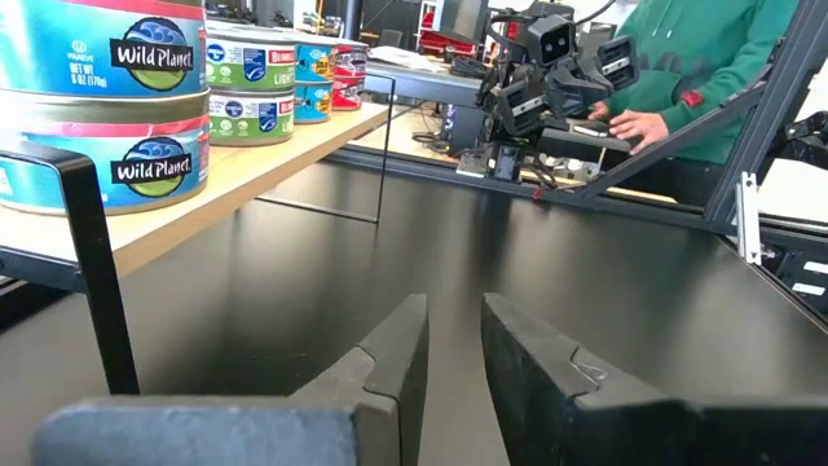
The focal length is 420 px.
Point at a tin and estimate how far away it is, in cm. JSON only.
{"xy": [251, 115], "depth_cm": 26.1}
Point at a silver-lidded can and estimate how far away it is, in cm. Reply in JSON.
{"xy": [142, 136], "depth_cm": 16.0}
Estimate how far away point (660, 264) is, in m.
0.576
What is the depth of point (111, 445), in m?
0.035
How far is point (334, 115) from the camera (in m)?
0.404
